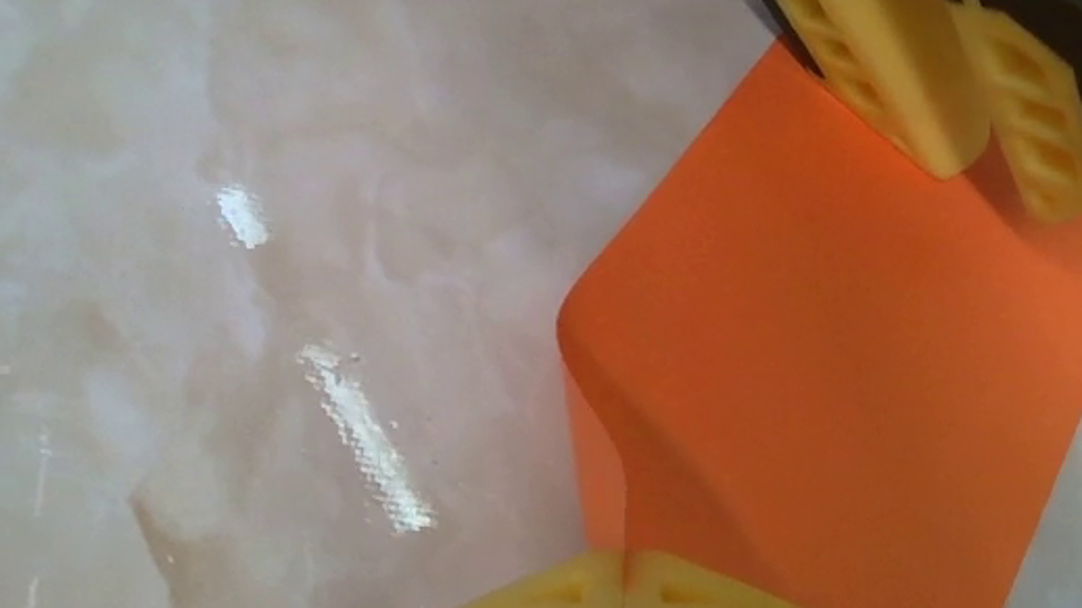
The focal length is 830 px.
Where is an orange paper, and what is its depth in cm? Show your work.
Pixel: (834, 362)
Edges: (603, 252), (1069, 437)
Size in the image = sqrt((1069 - 603)^2 + (437 - 252)^2) = 501 px
Physical size: about 10.3 cm
Depth = focal length * physical size / size in the image = 830 * 10.3 / 501 = 17.1 cm
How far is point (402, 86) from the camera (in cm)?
15.9
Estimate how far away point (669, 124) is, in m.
0.171
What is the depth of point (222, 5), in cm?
15.6
